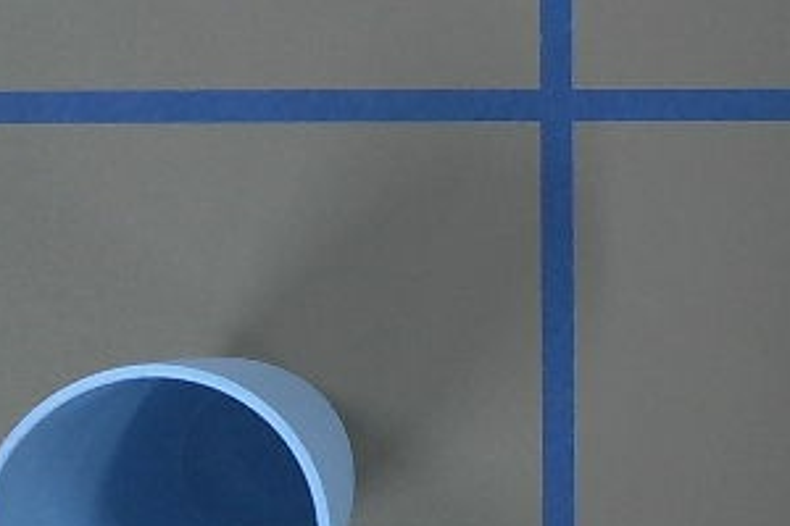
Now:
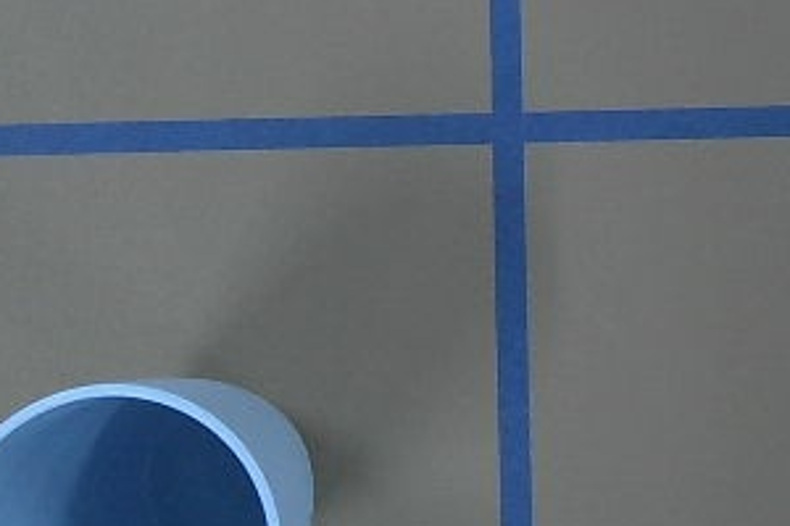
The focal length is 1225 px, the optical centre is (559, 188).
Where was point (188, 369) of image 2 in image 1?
[226, 348]
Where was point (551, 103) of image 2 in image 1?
[601, 81]
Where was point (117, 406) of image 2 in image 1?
[159, 386]
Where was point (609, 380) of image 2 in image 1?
[656, 366]
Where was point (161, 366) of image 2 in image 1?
[199, 345]
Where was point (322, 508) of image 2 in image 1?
[363, 493]
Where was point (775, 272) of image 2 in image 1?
out of view
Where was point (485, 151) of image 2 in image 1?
[533, 128]
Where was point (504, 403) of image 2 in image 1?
[548, 388]
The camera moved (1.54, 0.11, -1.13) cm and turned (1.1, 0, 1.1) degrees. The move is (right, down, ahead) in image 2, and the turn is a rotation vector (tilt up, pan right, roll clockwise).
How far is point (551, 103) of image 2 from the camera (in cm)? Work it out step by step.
Same point in image 1: (601, 81)
Lens distortion: small
Without the rotation = (601, 81) rotated by (-1.1, 0, -1.1) degrees = (599, 104)
Parallax in x = 599 − 551 = 48 px
Pixels from centre = 599 − 559 = 40 px
Depth = (focal length × move right − pixels from centre × move ahead) ÷ parallax = (1225 × 1.54 − 40 × (-1.13)) ÷ 48 = (1886.5 − (-45.2)) ÷ 48 = 1931.7 ÷ 48 = 40.2 cm
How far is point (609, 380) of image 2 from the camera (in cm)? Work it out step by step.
Same point in image 1: (656, 366)
Lens distortion: small
Without the rotation = (656, 366) rotated by (-1.1, 0, -1.1) degrees = (660, 388)
Parallax in x = 660 − 609 = 51 px
Pixels from centre = 660 − 559 = 101 px
Depth = (focal length × move right − pixels from centre × move ahead) ÷ parallax = (1225 × 1.54 − 101 × (-1.13)) ÷ 51 = (1886.5 − (-114.13)) ÷ 51 = 2000.63 ÷ 51 = 39.2 cm
